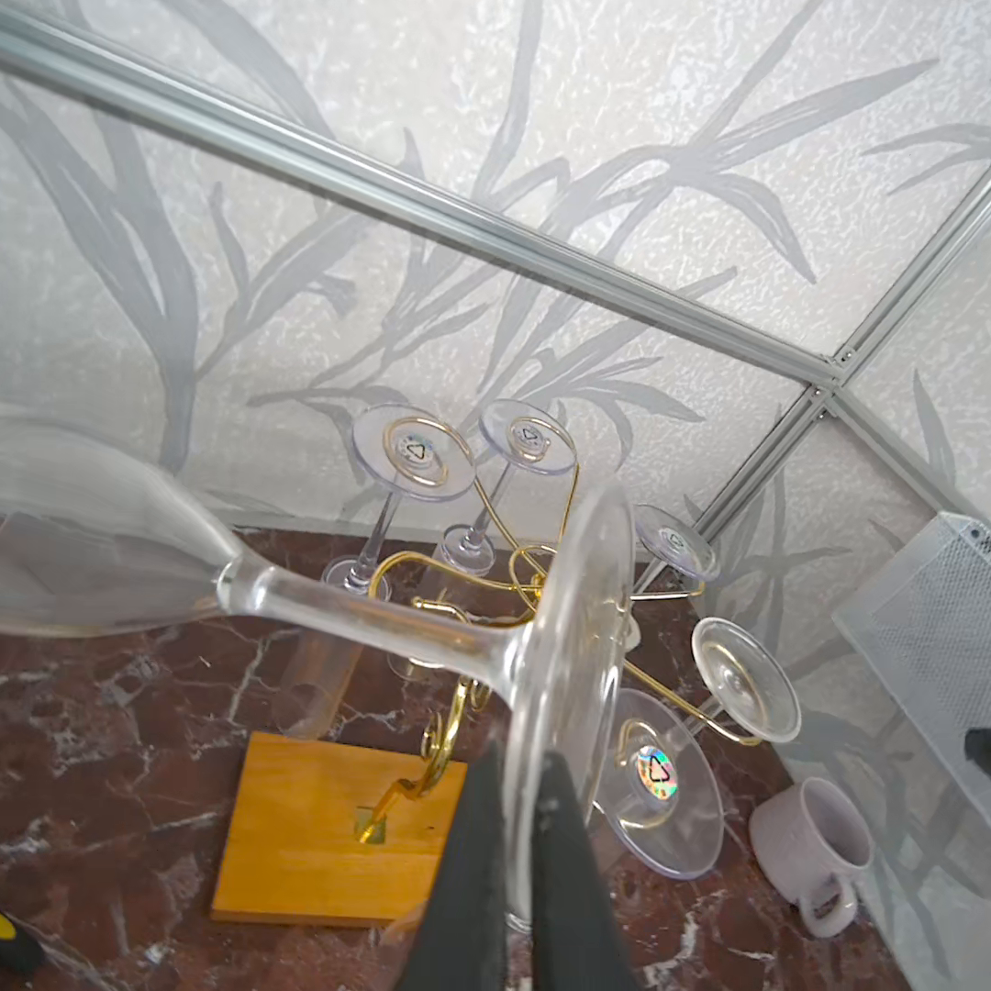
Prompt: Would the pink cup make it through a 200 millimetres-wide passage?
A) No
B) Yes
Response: B) Yes

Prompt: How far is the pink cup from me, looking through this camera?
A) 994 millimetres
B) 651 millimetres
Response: B) 651 millimetres

